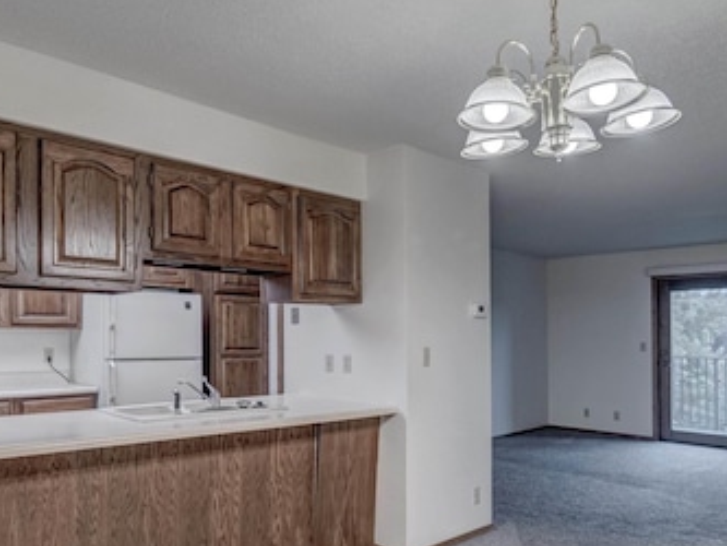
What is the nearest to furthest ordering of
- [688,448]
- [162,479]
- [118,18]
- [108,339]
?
[118,18]
[162,479]
[108,339]
[688,448]

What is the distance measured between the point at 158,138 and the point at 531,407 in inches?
247

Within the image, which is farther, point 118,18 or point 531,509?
point 531,509

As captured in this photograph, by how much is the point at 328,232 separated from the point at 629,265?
5219 mm

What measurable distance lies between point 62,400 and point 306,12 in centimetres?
380

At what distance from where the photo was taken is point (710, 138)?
137 inches

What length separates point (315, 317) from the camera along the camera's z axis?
13.3ft

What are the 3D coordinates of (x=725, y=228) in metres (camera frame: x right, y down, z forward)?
(3.43, -0.40, 6.01)

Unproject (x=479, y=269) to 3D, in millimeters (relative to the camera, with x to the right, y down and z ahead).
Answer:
(749, -4, 4087)

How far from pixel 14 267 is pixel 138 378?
2670mm

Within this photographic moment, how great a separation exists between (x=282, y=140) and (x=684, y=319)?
5.69 meters

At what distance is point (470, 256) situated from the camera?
4030mm

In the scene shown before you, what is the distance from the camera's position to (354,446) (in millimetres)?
3486

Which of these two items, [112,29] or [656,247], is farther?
[656,247]

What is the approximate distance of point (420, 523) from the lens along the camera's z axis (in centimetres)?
348

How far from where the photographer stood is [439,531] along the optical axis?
3.60m

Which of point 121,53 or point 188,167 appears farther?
point 188,167

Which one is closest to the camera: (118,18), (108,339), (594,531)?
(118,18)

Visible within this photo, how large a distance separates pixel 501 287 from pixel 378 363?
419cm

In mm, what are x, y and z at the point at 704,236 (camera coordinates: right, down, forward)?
(3503, -342, 6523)

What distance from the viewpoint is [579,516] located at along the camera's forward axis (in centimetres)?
425

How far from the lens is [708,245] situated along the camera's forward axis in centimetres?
699

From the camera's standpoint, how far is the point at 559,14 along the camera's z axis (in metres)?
2.22
